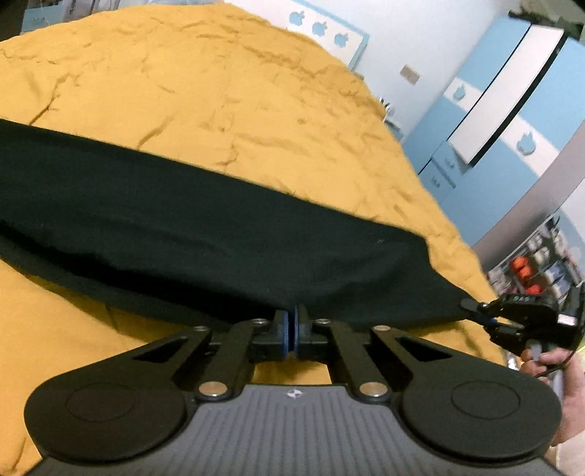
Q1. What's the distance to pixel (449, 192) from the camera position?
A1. The camera is 164.0cm from pixel (449, 192).

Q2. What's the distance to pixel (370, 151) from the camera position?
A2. The camera is 74.3cm from pixel (370, 151).

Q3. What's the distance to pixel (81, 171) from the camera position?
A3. The camera is 22.9cm from pixel (81, 171).

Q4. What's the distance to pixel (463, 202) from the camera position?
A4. The camera is 151.5cm from pixel (463, 202).

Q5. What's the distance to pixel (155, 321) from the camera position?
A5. The camera is 16.7cm from pixel (155, 321).

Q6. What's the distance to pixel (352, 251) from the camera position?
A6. The camera is 31.8cm from pixel (352, 251).

